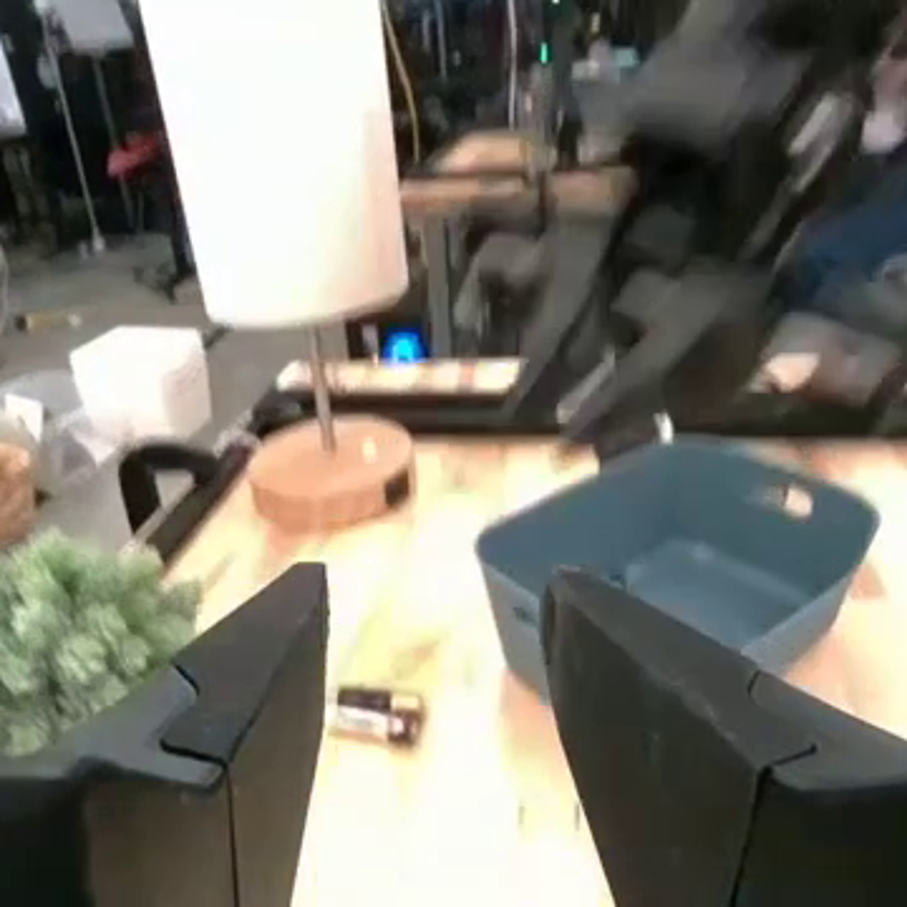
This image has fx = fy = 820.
Operator: Swinging the camera left or right: which one points it more at the potted plant?
Robot: left
Operator: Would a rightward swipe starting at the Duracell battery at <376, 714>, as seen by the camera, head toward the potted plant?
Robot: no
